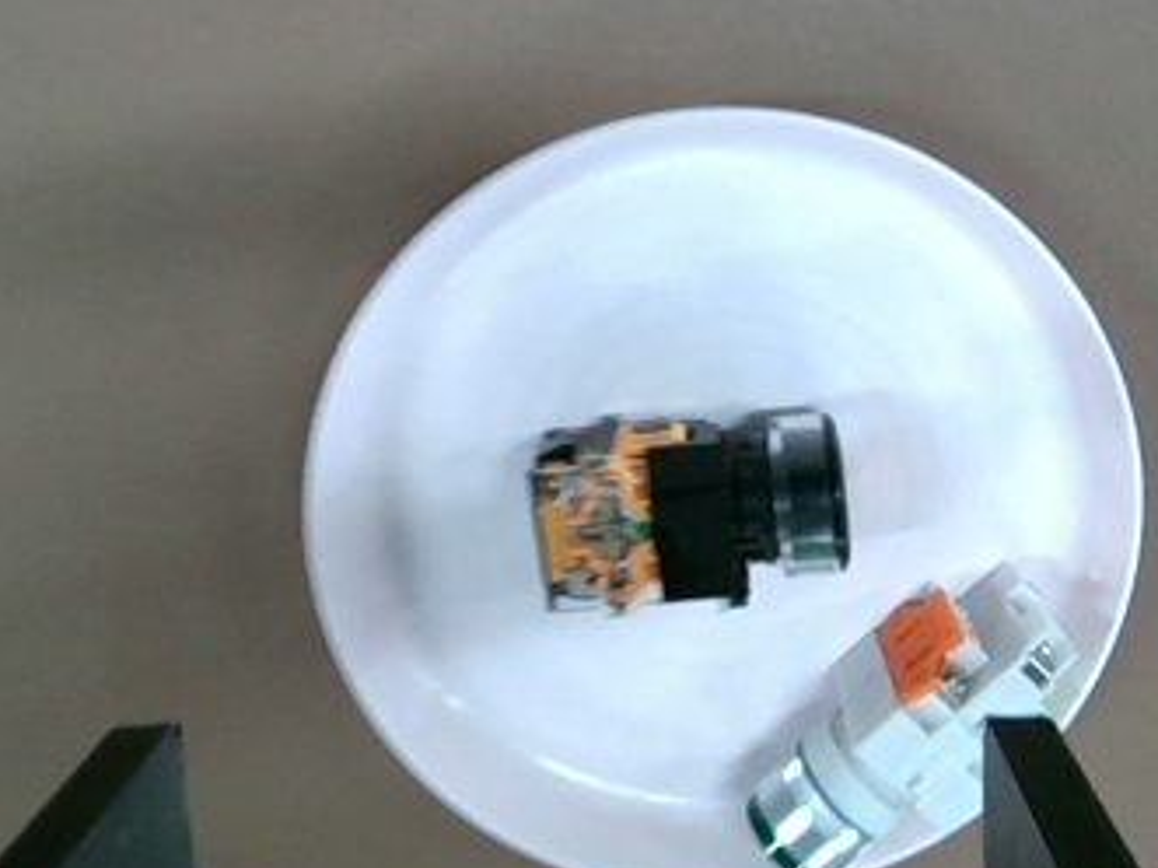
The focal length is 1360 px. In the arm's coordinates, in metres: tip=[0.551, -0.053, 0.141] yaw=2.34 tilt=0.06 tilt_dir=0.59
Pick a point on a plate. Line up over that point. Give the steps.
Plate: pixel (599, 285)
Where the gripper would land: (625, 394)
Gap right in the image ~ -0.005 m
Gap up in the image ~ 0.026 m
Image right, in the arm's axes = (cos(yaw), sin(yaw)) = (cos(2.34), sin(2.34)) = (-0.696, 0.718)
Image up, in the arm's axes = (-sin(yaw), cos(yaw)) = (-0.718, -0.696)
Move = gap right * image right + gap up * image up = -0.005 * (-0.696, 0.718) + 0.026 * (-0.718, -0.696) = (-0.015, -0.022) m
Goal = tip + move = (0.551, -0.053) + (-0.015, -0.022) = (0.536, -0.075) m
Distance to move = sqrt((-0.015)**2 + (-0.022)**2) = 0.027 m
Lined up before moving (within 0.02 m)? 0.027 >= 0.02, so no
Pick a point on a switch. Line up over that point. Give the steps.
Switch: pixel (683, 509)
Where the gripper would land: (625, 394)
Gap right in the image ~ 0.013 m
Gap up in the image ~ -0.018 m
Image right, in the arm's axes = (cos(yaw), sin(yaw)) = (cos(2.34), sin(2.34)) = (-0.696, 0.718)
Image up, in the arm's axes = (-sin(yaw), cos(yaw)) = (-0.718, -0.696)
Move = gap right * image right + gap up * image up = 0.013 * (-0.696, 0.718) + (-0.018) * (-0.718, -0.696) = (0.004, 0.022) m
Goal = tip + move = (0.551, -0.053) + (0.004, 0.022) = (0.555, -0.031) m
Distance to move = sqrt(0.004**2 + 0.022**2) = 0.022 m
Lined up before moving (within 0.02 m)? 0.022 >= 0.02, so no
